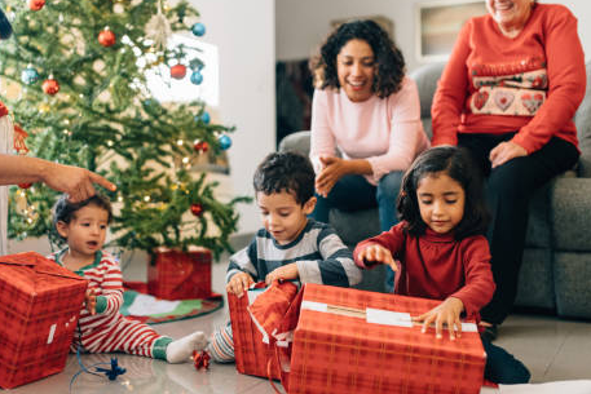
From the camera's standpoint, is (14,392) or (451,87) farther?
(451,87)

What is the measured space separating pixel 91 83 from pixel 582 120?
6.60ft

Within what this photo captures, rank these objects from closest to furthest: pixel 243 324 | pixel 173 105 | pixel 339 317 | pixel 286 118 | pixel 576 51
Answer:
pixel 339 317 < pixel 243 324 < pixel 576 51 < pixel 173 105 < pixel 286 118

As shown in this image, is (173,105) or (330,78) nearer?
(330,78)

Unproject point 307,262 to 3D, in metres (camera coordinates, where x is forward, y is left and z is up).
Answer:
(1.56, -0.03, -0.16)

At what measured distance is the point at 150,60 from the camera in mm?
2610

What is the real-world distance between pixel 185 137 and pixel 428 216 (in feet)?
4.25

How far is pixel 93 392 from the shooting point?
1.45 meters

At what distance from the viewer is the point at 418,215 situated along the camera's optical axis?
5.44 feet

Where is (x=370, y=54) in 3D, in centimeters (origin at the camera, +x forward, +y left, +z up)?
(221, -25, 49)

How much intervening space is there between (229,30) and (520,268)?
311cm

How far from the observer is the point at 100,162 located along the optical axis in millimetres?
2636

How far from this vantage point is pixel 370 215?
243 cm

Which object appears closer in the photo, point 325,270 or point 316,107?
point 325,270

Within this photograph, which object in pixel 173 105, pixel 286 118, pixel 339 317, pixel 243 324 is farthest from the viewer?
pixel 286 118

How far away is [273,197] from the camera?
5.41ft

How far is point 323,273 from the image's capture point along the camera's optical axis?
1.57 m

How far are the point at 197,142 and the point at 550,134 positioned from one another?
1.34 m

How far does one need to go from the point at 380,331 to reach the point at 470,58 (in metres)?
1.45

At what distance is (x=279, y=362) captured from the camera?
1.38 meters

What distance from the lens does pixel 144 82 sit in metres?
2.51

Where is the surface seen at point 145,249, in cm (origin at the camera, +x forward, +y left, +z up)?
(264, 62, -22)

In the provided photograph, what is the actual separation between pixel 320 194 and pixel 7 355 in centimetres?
113
